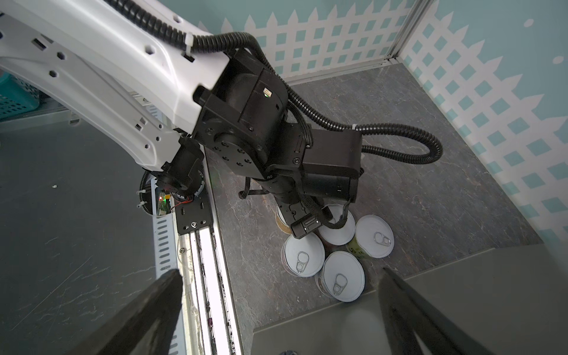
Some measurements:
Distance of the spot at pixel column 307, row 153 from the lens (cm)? 18.6 cm.
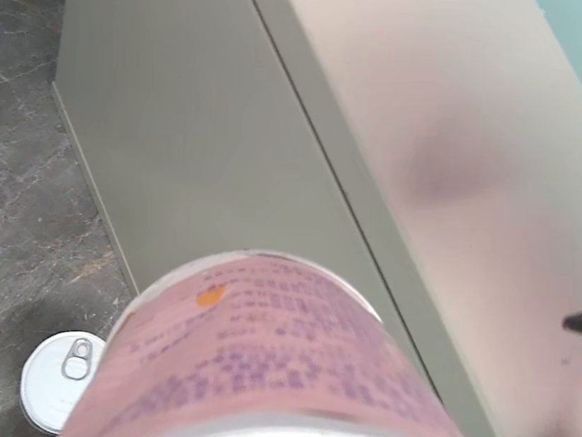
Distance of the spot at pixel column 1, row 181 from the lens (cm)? 44.9 cm.
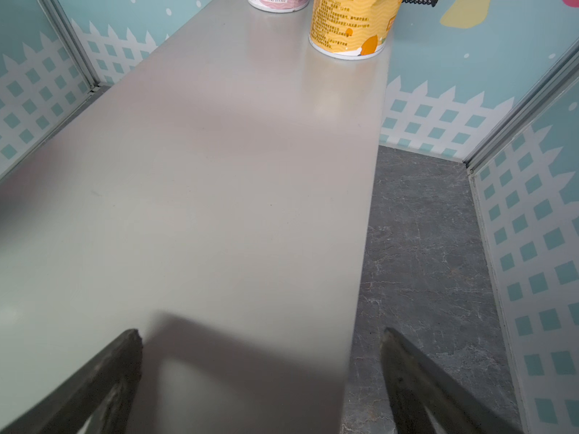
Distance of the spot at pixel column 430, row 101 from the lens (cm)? 62.5 cm.
